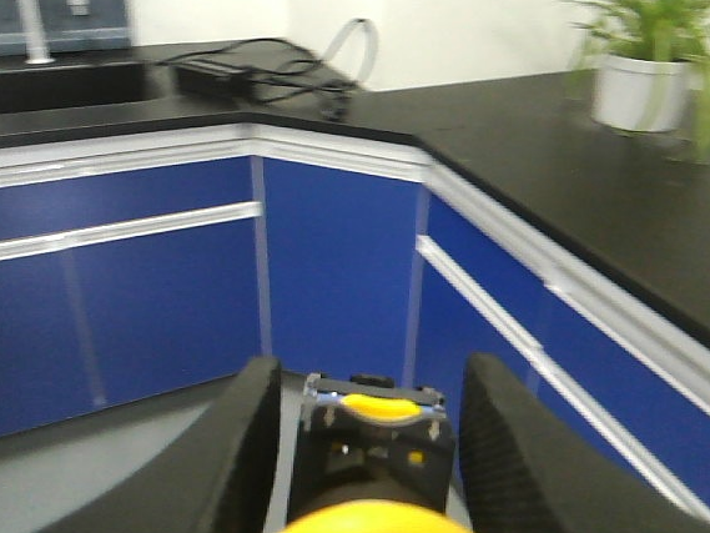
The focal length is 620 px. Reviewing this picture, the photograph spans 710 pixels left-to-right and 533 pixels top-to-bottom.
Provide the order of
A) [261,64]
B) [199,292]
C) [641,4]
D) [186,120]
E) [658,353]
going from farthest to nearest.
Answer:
[261,64], [199,292], [186,120], [641,4], [658,353]

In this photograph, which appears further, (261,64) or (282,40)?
(282,40)

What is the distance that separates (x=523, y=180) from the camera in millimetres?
916

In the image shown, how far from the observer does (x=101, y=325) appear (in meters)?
1.386

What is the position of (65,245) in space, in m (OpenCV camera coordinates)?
(-0.581, -0.043, 1.266)

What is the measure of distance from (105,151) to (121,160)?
0.112 ft

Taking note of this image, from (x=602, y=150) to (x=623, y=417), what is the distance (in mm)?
425

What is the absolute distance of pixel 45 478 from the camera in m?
1.433

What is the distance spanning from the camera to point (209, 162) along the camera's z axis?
4.233 ft

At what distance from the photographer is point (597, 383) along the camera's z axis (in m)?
0.818

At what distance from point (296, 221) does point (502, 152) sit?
0.515 meters

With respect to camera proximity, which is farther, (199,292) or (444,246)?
(199,292)

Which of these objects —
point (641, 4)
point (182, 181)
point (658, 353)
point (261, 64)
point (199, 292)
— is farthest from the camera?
point (261, 64)

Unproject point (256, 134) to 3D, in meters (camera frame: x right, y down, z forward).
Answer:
(-0.205, -0.275, 1.283)

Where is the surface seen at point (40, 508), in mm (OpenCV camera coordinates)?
(-672, 518, 1365)

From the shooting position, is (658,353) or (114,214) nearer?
(658,353)

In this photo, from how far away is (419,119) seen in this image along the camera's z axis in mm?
1199

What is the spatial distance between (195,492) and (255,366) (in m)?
0.041

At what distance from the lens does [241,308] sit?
150.4 cm

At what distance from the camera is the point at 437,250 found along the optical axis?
3.896 ft

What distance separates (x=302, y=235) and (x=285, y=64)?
472mm

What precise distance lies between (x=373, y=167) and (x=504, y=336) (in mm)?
424

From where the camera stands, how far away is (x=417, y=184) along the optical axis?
1.186 metres
